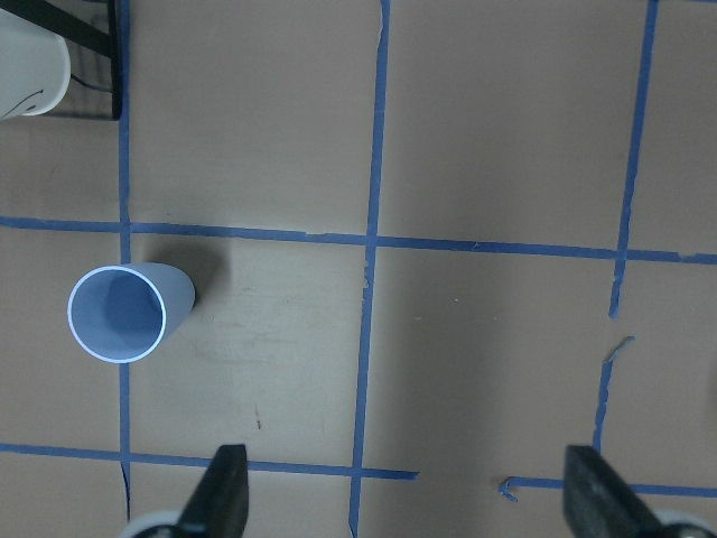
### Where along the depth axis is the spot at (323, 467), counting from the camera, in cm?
53.2

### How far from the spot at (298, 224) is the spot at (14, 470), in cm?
39.5

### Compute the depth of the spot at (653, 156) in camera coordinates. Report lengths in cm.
48.5

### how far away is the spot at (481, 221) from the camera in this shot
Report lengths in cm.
49.6

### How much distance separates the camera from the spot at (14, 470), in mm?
539

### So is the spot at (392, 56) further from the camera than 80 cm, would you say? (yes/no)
no

